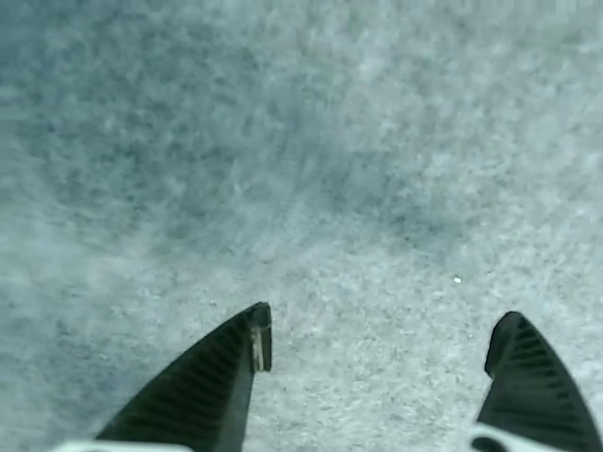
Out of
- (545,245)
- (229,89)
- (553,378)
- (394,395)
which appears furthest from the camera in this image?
(394,395)

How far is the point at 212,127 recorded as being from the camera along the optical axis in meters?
0.117

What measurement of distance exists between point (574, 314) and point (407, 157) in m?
0.082

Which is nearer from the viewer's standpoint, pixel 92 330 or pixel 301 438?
pixel 92 330

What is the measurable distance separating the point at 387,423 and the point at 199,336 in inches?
3.08

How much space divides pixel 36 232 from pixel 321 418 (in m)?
0.115

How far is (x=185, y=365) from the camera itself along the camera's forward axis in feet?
0.306

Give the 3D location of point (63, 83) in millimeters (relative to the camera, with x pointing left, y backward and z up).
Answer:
(65, -111, 38)

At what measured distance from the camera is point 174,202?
0.125m

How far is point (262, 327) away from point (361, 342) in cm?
5.1

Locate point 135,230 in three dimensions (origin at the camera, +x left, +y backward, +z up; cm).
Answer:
(5.4, -12.8, -0.1)

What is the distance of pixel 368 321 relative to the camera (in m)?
0.143

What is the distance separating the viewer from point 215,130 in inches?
4.60

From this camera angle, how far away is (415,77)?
0.372ft

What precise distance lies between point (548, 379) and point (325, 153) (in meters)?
0.076

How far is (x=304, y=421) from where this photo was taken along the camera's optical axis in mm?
159

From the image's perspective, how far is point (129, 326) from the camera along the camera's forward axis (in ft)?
0.463

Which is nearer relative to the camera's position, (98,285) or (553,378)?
(553,378)

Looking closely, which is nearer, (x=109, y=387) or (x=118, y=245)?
(x=118, y=245)

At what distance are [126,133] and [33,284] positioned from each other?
0.198 feet

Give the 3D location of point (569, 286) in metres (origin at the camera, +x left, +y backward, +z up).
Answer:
(-0.084, -0.140, -0.020)

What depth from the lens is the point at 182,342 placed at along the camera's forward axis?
0.144m

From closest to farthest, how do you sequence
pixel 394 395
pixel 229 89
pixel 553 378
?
pixel 553 378
pixel 229 89
pixel 394 395
